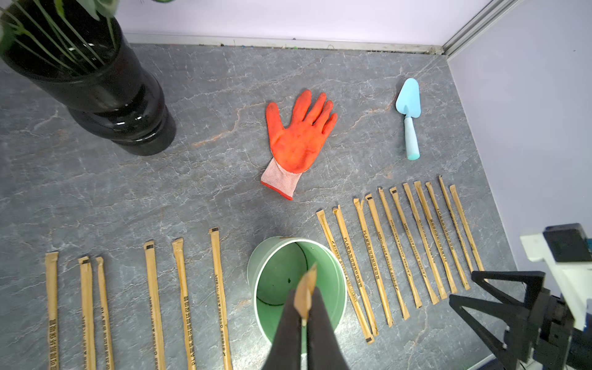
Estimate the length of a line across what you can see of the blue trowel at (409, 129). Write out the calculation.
Real size ~ 19.5 cm
Edges: (405, 80), (412, 160)
Apparent size = sqrt((412 - 405)**2 + (160 - 80)**2) = 80 px
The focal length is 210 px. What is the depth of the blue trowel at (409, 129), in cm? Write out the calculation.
Depth = focal length * real size / apparent size = 210 * 19.5 / 80 = 51.2 cm
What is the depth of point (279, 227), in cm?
38.1
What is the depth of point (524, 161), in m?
0.496
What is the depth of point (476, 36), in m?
0.559
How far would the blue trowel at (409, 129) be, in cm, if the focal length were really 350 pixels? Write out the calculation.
Depth = focal length * real size / apparent size = 350 * 19.5 / 80 = 85.3 cm
